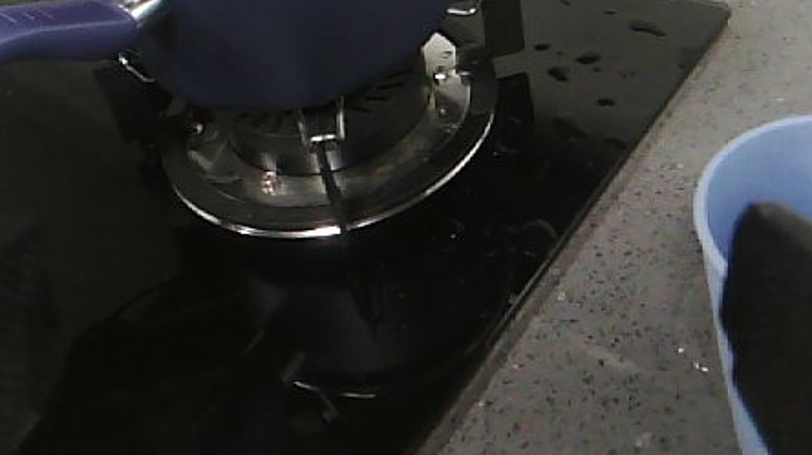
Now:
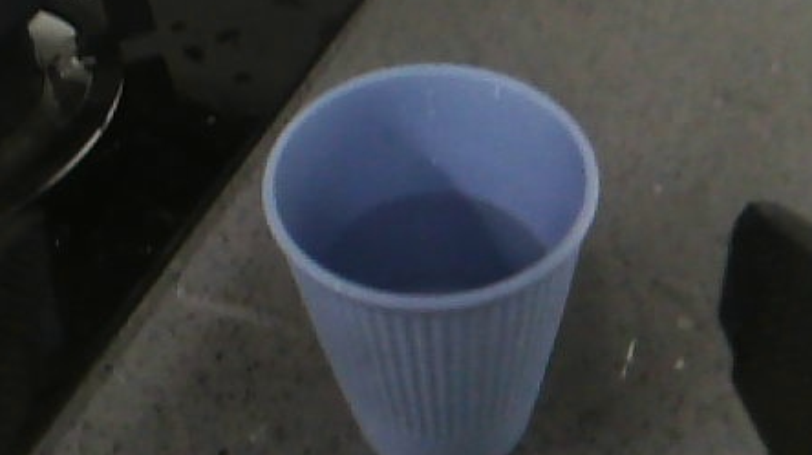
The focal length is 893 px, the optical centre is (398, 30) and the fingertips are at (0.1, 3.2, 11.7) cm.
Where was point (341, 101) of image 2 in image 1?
[759, 139]
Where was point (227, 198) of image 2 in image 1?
[597, 216]
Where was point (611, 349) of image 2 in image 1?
out of view
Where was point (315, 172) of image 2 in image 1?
[731, 204]
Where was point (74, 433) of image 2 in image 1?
[478, 408]
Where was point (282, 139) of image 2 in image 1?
[708, 170]
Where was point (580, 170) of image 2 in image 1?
out of view
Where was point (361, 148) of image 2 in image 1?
[772, 186]
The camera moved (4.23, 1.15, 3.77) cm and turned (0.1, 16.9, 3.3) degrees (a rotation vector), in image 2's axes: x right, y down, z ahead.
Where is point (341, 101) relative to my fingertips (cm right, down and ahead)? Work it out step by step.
Match in image 1: (759, 139)
Lens distortion: small
Corrected for the turn = (759, 139) rotated by (-0.1, -16.9, -3.3) degrees = (483, 121)
Parallax in x = 483 − 341 = 142 px
Pixels from centre = 483 − 398 = 85 px
Depth = (focal length × move right − pixels from centre × move ahead) ÷ parallax = (893 × 4.23 − 85 × 3.77) ÷ 142 = (3777.39 − 320.45) ÷ 142 = 3456.94 ÷ 142 = 24.3 cm
Right of the camera = (x − centre x) × depth ÷ focal length = (341 − 398) × 24.3 ÷ 893 = -1.6 cm
Down from the camera = (y − centre y) × depth ÷ focal length = (101 − 30) × 24.3 ÷ 893 = 1.9 cm
From the fingertips = (right, down, depth) − fingertips = (-1.6, 1.9, 24.3) − (0.1, 3.2, 11.7) = (-1.7, -1.3, 12.6) cm
Between the fingers? no
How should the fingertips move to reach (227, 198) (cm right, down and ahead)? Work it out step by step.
Match in image 1: (597, 216)
Lens distortion: small
Corrected for the turn = (597, 216) rotated by (-0.1, -16.9, -3.3) degrees = (341, 209)
Parallax in x = 341 − 227 = 114 px
Pixels from centre = 341 − 398 = -57 px
Depth = (focal length × move right − pixels from centre × move ahead) ÷ parallax = (893 × 4.23 − (-57) × 3.77) ÷ 114 = (3777.39 − (-214.89)) ÷ 114 = 3992.28 ÷ 114 = 35.0 cm
Right of the camera = (x − centre x) × depth ÷ focal length = (227 − 398) × 35.0 ÷ 893 = -6.7 cm
Down from the camera = (y − centre y) × depth ÷ focal length = (198 − 30) × 35.0 ÷ 893 = 6.6 cm
From the fingertips = (right, down, depth) − fingertips = (-6.7, 6.6, 35.0) − (0.1, 3.2, 11.7) = (-6.8, 3.4, 23.3) cm
Between the fingers? no
